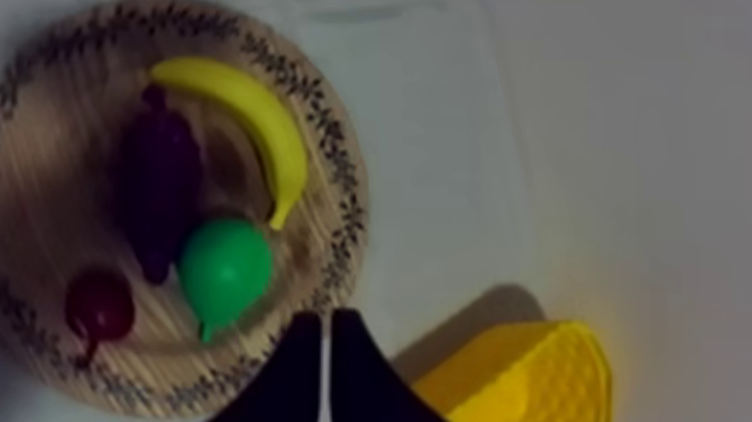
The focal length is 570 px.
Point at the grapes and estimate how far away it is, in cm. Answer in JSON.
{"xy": [161, 184], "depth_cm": 32.9}
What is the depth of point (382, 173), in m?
0.47
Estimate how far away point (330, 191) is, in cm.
43.3
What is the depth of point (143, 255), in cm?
33.8
